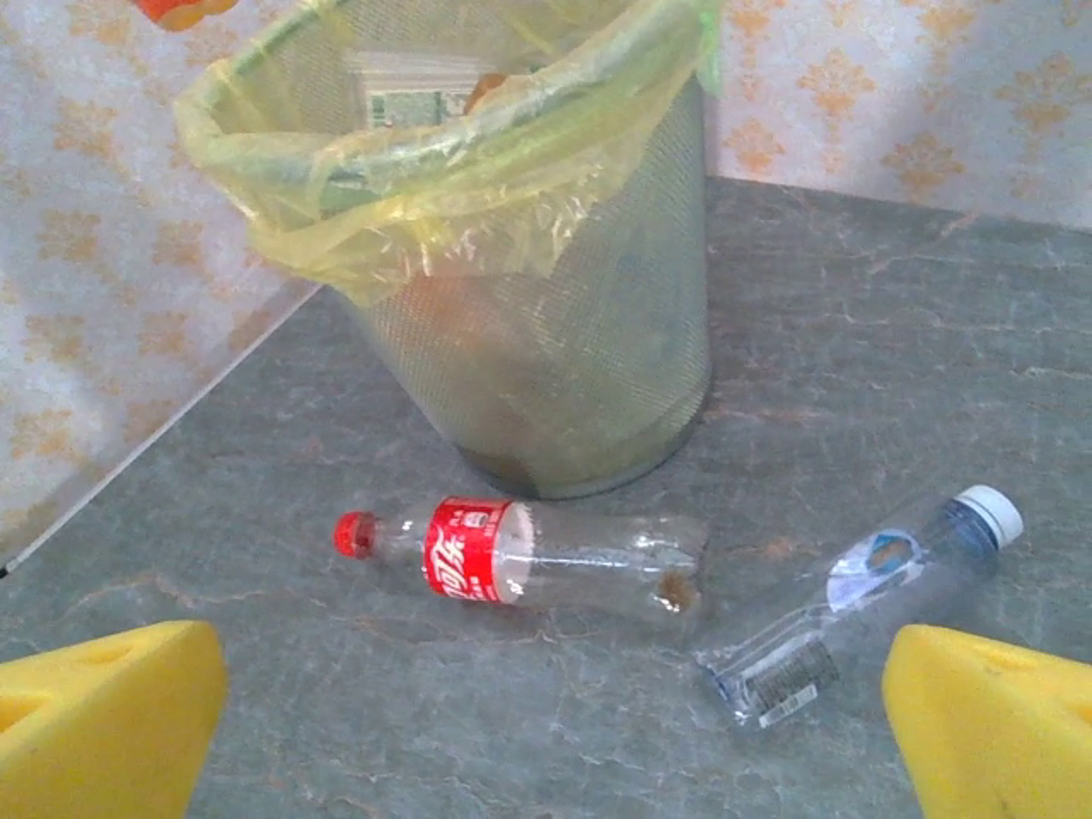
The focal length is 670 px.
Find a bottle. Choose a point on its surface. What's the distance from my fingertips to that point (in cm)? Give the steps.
Where the fingertips would meet: pixel (555, 654), depth ≈ 9.3 cm
Bottle: pixel (802, 635), depth ≈ 31.3 cm
Ahead = object depth - fingertip depth = 31.3 - 9.3 = 22.0 cm
Right of the fingertips ≈ 11.8 cm
Down from the fingertips ≈ 7.4 cm
Distance = √(ahead² + right² + down²) = √(22.0² + 11.8² + 7.4²) = 26.0 cm
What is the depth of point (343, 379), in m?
0.609
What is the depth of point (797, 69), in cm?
53.5
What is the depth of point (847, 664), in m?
0.349
